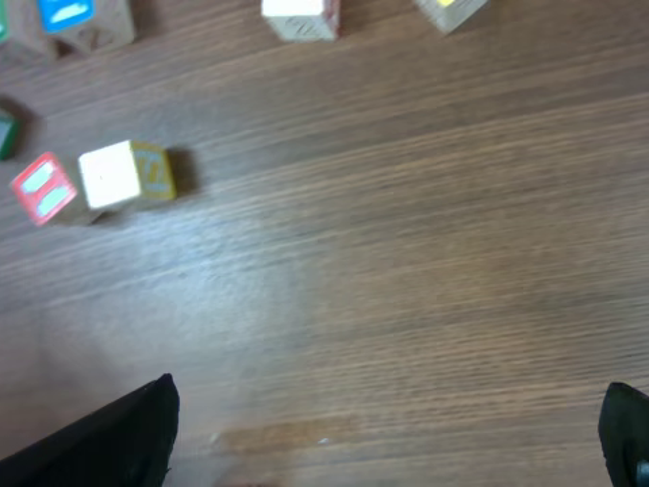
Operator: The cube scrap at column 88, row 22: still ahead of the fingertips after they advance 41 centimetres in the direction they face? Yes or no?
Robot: No
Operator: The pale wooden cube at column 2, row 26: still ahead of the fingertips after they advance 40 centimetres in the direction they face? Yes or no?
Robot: No
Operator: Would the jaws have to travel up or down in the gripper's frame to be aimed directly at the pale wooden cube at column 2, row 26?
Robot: Move the gripper up.
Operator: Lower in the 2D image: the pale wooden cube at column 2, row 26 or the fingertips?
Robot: In the 2D image, the fingertips appear lower than the pale wooden cube at column 2, row 26.
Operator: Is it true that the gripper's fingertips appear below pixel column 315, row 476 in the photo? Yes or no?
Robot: No.
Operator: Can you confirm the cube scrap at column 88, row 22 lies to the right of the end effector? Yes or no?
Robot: No
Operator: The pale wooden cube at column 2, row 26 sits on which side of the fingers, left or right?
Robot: Left for the pale wooden cube at column 2, row 26.
